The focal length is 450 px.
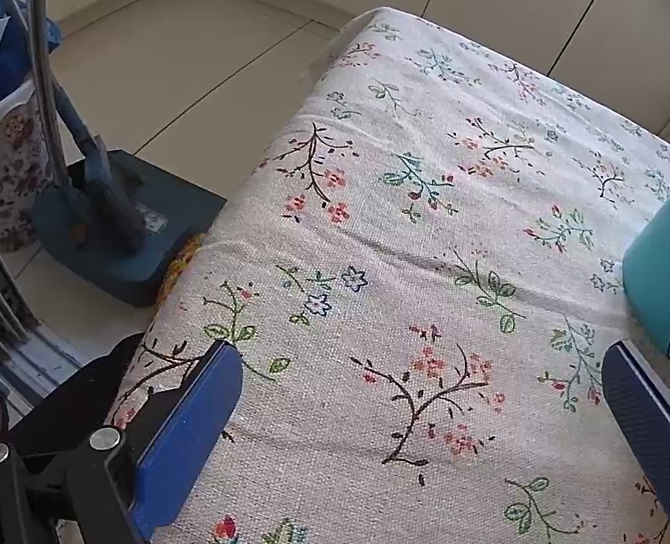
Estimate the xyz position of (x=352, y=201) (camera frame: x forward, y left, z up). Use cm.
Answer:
(18.4, -0.7, 2.9)

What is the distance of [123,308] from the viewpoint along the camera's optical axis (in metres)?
0.583

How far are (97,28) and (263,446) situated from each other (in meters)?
1.211

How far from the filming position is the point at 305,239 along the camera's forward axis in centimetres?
16.7

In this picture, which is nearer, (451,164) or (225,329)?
(225,329)

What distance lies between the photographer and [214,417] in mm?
104

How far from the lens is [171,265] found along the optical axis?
1.923 ft

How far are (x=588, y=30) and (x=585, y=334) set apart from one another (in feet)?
3.438

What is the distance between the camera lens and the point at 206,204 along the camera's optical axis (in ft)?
2.308

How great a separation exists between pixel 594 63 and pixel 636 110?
184 millimetres

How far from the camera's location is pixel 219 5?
43.64 inches

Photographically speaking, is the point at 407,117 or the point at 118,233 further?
the point at 118,233

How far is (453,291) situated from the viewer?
17.1cm

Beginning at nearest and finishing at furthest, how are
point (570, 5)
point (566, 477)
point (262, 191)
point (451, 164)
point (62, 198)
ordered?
1. point (566, 477)
2. point (262, 191)
3. point (451, 164)
4. point (62, 198)
5. point (570, 5)

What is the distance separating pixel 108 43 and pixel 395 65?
0.986 meters

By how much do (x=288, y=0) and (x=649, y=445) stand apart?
4.428ft

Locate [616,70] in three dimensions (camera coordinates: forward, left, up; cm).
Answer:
(89.0, -70.5, 51.0)

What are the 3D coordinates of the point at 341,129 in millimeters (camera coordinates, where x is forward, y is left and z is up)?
(209, -2, 69)

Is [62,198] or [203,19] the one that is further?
[203,19]

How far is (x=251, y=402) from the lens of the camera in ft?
0.418

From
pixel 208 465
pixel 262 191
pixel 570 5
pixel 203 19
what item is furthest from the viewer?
pixel 203 19

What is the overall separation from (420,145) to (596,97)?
106.1 cm

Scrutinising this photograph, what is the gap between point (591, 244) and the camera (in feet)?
0.697
